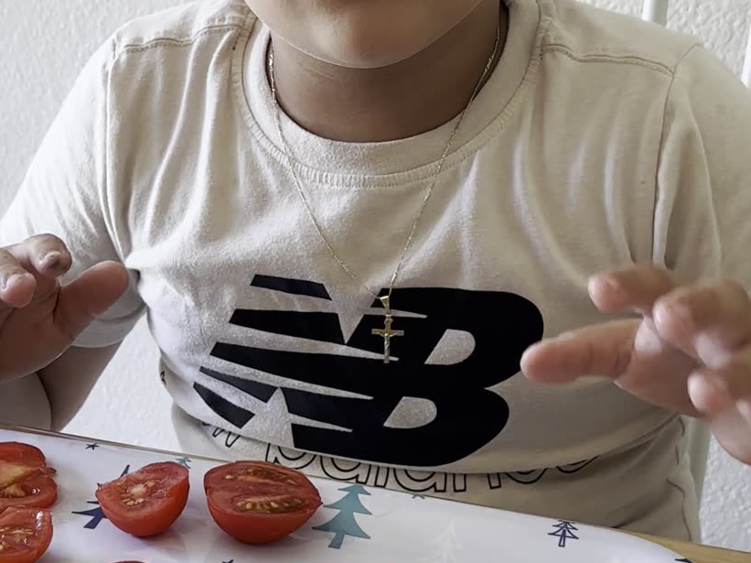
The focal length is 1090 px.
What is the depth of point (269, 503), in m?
0.53
